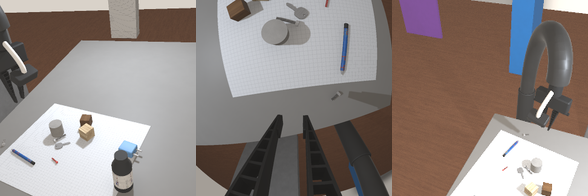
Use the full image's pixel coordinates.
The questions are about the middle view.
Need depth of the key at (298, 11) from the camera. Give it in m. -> 0.157
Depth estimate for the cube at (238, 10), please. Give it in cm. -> 13.2
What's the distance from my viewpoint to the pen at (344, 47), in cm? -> 17.8
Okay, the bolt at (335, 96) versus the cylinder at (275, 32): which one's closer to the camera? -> cylinder
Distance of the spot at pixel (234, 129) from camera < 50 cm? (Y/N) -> Y
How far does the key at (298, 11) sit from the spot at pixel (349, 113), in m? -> 0.253
